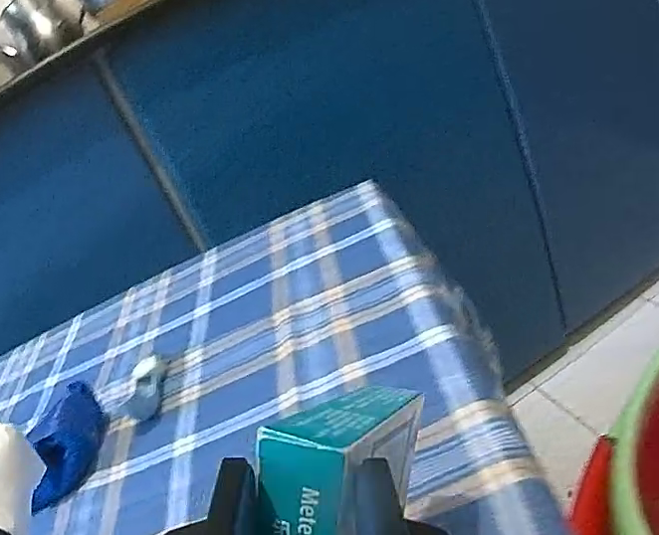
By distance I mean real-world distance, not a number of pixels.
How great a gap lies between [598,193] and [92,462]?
2.873 feet

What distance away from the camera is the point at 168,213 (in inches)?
27.58

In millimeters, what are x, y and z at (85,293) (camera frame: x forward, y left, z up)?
(690, 291, -28)

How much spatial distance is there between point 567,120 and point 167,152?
1.938 feet

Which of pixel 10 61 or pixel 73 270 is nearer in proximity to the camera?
pixel 73 270

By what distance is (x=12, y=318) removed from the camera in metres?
0.664

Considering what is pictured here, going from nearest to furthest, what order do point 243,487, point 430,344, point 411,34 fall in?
point 243,487 < point 430,344 < point 411,34

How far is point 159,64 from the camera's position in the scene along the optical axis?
0.643 m

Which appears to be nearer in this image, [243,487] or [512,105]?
[243,487]

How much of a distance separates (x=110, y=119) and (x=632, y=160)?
82.3 centimetres

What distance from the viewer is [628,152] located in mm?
943

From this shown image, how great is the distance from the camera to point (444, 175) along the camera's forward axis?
822 mm

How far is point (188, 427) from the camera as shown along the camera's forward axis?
34.5 cm

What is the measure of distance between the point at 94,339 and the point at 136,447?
197mm

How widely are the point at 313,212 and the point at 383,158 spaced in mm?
271

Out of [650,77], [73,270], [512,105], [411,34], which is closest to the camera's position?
[73,270]

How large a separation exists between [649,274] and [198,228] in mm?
844

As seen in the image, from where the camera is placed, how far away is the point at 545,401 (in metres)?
0.967

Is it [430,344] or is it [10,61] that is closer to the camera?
[430,344]

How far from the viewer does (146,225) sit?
2.280ft

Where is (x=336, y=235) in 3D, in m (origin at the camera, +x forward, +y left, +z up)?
(0.480, -0.006, 0.025)

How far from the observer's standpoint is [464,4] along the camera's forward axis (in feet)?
2.468

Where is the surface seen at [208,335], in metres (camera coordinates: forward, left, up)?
(0.430, 0.087, -0.048)
